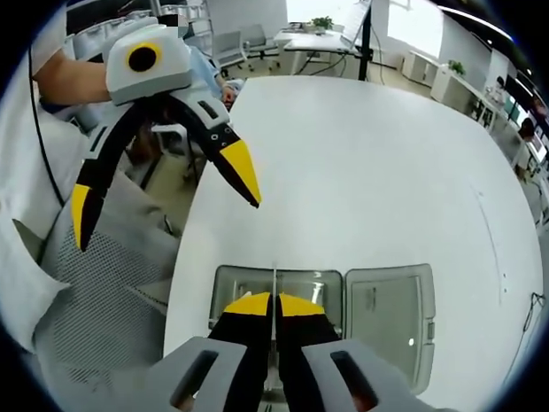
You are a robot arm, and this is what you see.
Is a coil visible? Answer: No.
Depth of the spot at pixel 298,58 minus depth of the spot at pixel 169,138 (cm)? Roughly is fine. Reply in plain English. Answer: Approximately 57 cm.
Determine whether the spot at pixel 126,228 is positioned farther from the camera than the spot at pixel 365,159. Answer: No.
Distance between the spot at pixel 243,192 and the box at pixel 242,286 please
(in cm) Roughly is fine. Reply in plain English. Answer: About 11 cm, straight-line.
